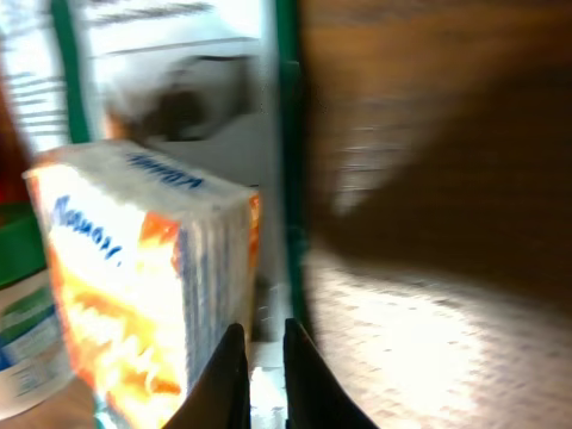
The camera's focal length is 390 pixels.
point-to-point distance pixel (79, 182)–the orange packet near (145, 274) (cm):
2.9
pixel (526, 296) depth estimate (cm):
8.8
straight-line distance pixel (359, 78) to pixel (205, 138) (cm):
4.1
depth at the orange packet near (145, 274) (cm):
8.4
distance camera to pixel (359, 78) (cm):
9.0
pixel (205, 138) depth (cm):
10.1
